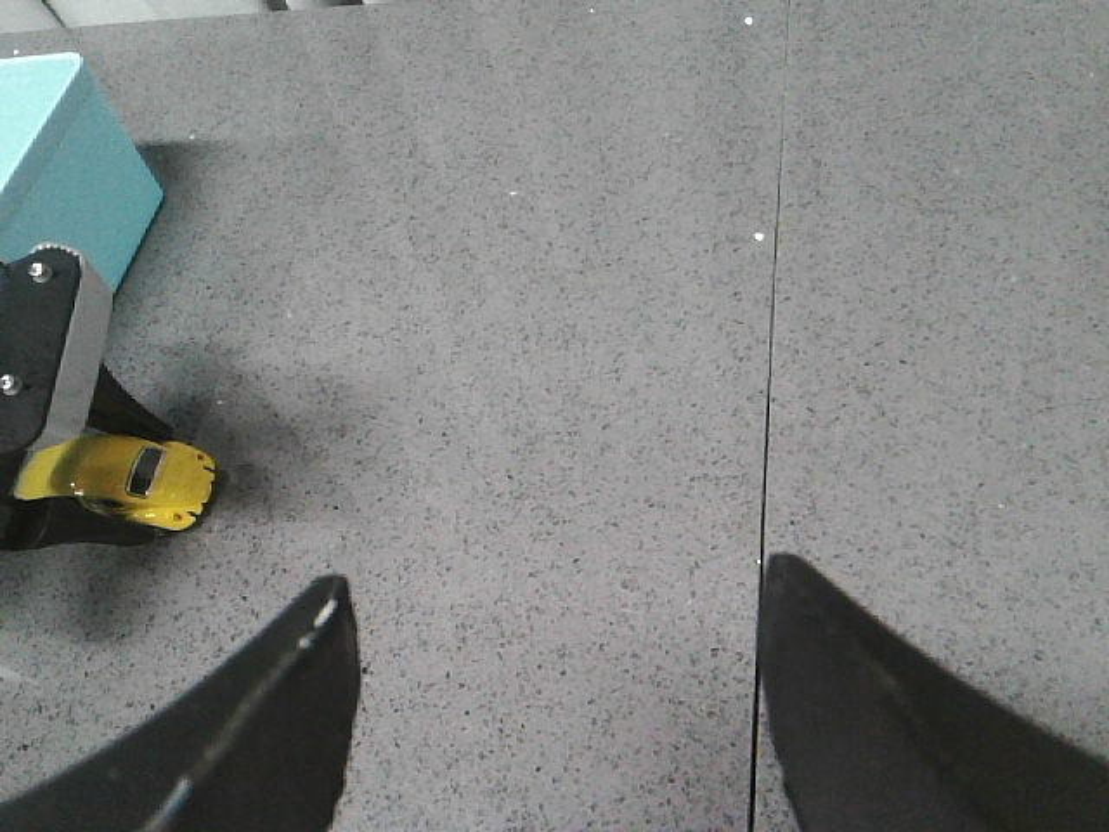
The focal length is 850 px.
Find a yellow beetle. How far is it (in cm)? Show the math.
Location: (141, 481)
Edges: (108, 513), (124, 437)
Size in the image = √((124 - 108)² + (513 - 437)²) = 78 px
Actual size ≈ 3.7 cm
Distance = focal length · actual size / size in the image = 850 · 3.7 / 78 = 40.3 cm
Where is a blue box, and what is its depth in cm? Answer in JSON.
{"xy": [78, 189], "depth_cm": 48.6}
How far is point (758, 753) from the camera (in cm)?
32.6
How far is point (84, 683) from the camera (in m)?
0.39
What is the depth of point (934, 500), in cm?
36.3
